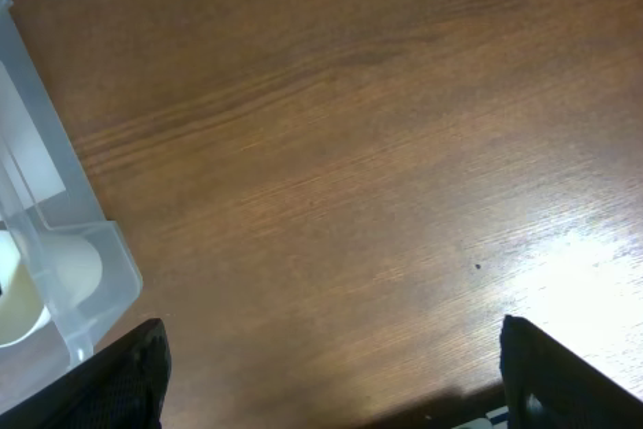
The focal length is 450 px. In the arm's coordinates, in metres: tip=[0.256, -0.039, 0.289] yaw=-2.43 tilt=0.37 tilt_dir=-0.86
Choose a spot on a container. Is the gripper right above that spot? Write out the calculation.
Container: at (25, 163)
Going straight down, the gripper lands at: (326, 202)
Gap right in the image ≈ -0.263 m
Gap up in the image ≈ 0.033 m
Image right, in the arm's axes = (cos(yaw), sin(yaw)) = (cos(-2.43), sin(-2.43)) = (-0.757, -0.653)
Image up, in the arm's axes = (-sin(yaw), cos(yaw)) = (0.653, -0.757)
Move = gap right × image right + gap up × image up = -0.263 × (-0.757, -0.653) + 0.033 × (0.653, -0.757) = (0.221, 0.147) m
New position = tip + move = (0.256, -0.039) + (0.221, 0.147) = (0.477, 0.108) m
Distance to move = √(0.221² + 0.147²) = 0.265 m
Lined up (within 0.02 m)? 0.265 ≥ 0.02, so no
